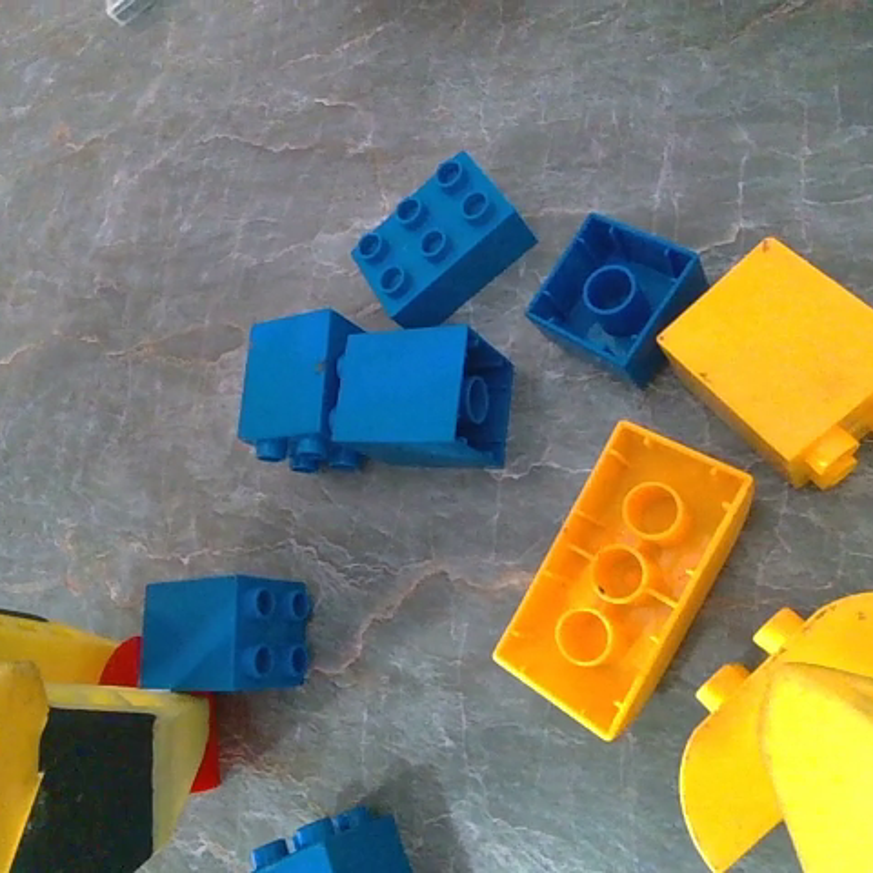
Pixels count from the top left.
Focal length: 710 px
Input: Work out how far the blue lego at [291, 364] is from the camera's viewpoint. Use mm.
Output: 212 millimeters
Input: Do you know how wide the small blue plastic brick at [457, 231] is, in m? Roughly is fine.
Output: 0.05 meters
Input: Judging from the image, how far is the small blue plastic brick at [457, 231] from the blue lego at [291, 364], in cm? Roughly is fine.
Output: 6 centimeters
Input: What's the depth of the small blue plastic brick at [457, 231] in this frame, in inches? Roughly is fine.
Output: 8 inches
